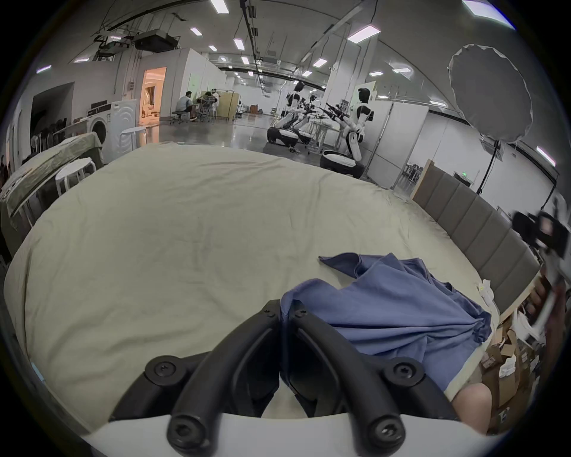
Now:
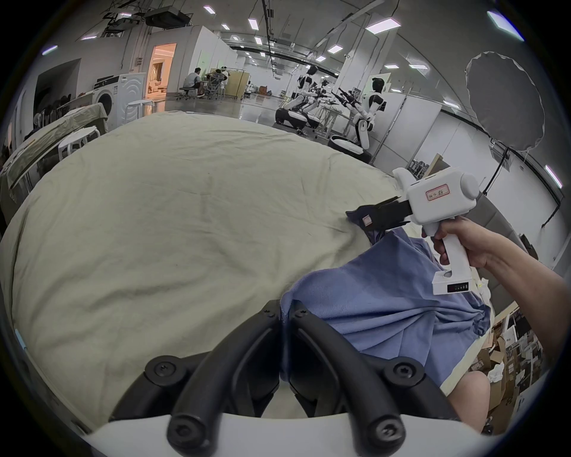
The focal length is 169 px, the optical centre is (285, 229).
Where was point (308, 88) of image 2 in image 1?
[296, 105]
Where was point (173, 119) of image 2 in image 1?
[165, 153]
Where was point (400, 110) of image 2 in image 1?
[389, 117]
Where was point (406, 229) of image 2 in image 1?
[401, 248]
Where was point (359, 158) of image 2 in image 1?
[351, 172]
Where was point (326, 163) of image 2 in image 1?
[316, 188]
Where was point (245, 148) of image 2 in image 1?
[234, 183]
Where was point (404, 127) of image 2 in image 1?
[394, 134]
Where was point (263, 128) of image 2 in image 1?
[253, 155]
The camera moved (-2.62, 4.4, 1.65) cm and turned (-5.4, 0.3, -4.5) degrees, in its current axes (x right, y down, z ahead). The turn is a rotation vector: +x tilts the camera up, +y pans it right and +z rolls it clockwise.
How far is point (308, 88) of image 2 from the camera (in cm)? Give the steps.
Match in image 1: (296, 105)
Lens distortion: too large to triangulate
Estimated depth ≈ 273.3 cm
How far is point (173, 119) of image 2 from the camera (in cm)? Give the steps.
Match in image 1: (165, 153)
Lens distortion: too large to triangulate
Estimated depth ≈ 56.4 cm
